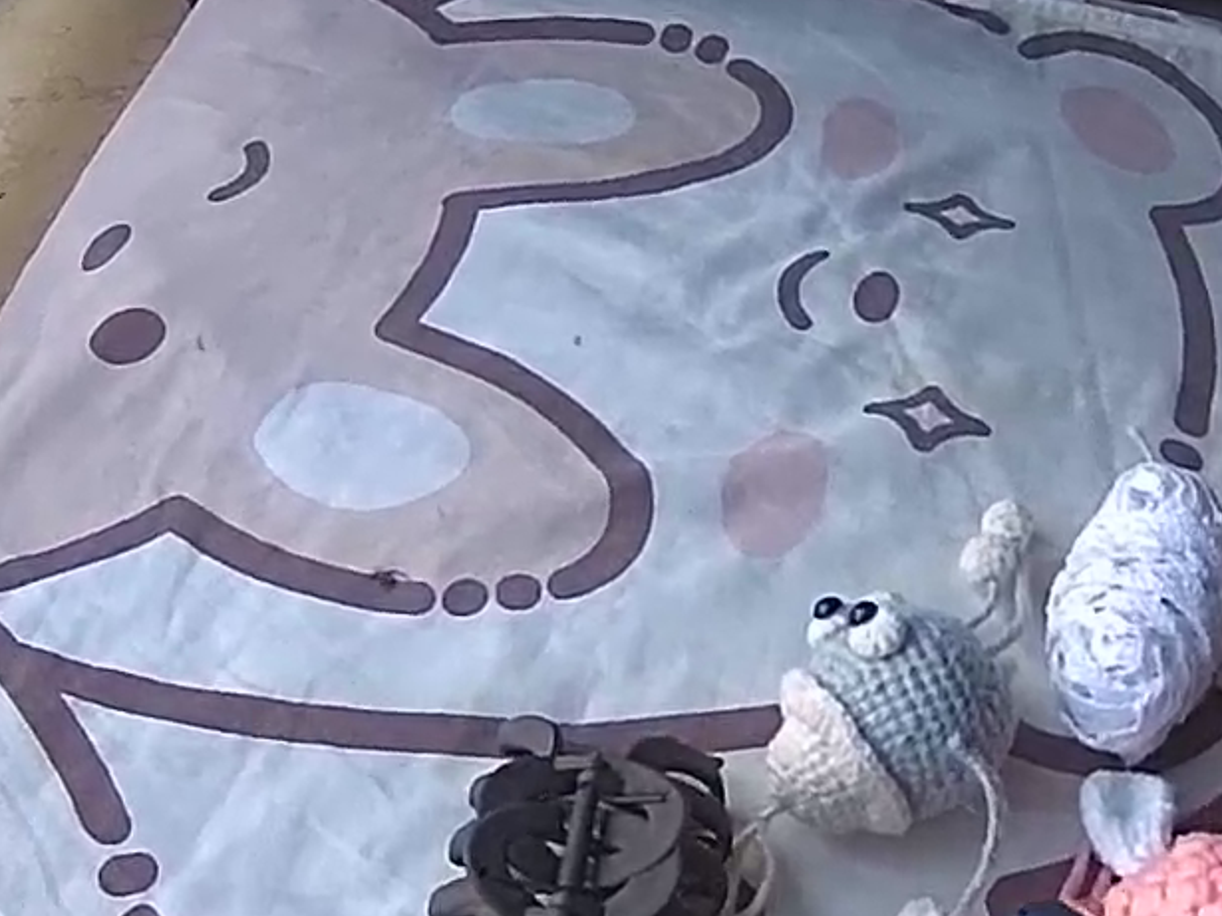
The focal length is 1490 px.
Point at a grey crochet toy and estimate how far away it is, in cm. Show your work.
Position in the image: (899, 712)
Endpoints: (781, 709), (1007, 739)
Apparent span = √((1007 - 781)² + (739 - 709)²) = 228 px
True span ≈ 5.3 cm
Depth = focal length · true span / apparent span = 1490 · 5.3 / 228 = 34.6 cm
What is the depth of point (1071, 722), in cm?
34.6
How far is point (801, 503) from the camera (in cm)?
40.7
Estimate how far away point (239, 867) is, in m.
0.354
